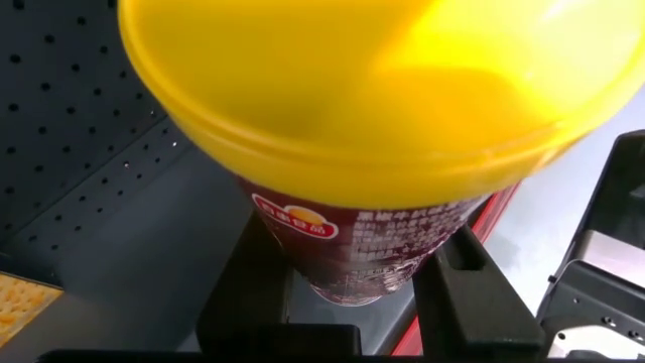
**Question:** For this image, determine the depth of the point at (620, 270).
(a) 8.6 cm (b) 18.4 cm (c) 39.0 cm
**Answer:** (c)

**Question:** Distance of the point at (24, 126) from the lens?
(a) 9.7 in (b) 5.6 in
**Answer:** (a)

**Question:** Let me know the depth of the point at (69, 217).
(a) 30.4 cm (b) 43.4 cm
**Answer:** (a)

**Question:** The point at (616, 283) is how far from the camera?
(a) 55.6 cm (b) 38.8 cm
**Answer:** (b)

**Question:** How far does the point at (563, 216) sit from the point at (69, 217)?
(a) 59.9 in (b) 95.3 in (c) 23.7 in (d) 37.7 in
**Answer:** (c)

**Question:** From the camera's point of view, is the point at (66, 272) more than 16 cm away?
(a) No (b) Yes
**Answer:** (b)

